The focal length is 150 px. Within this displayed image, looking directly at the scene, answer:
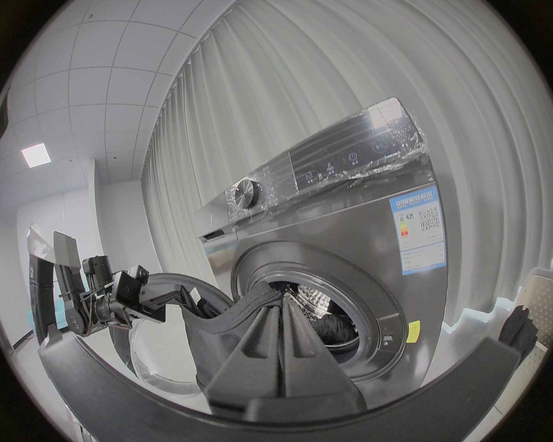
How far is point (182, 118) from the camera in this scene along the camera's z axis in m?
1.214

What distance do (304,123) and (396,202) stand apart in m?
0.724

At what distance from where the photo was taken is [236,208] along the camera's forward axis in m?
0.323

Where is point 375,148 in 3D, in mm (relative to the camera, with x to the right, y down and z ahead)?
(124, -92, 156)

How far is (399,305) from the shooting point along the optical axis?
0.174 metres

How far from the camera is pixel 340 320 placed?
0.449m

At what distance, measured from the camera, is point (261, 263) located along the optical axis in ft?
1.106

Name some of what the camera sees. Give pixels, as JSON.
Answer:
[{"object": "pale perforated container", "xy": [539, 304]}]

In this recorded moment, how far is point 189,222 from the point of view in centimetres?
138.8

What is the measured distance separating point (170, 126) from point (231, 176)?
1.535 meters

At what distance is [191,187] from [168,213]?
92.7 cm

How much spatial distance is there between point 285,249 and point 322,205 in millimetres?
115

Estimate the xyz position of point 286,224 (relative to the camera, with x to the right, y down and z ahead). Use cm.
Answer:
(1.6, 0.7, 26.1)

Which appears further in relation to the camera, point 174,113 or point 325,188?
point 174,113

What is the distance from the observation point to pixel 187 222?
1.420 m

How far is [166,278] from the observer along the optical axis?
335mm

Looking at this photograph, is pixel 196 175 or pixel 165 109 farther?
pixel 165 109

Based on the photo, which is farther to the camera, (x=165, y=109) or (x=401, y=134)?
(x=165, y=109)
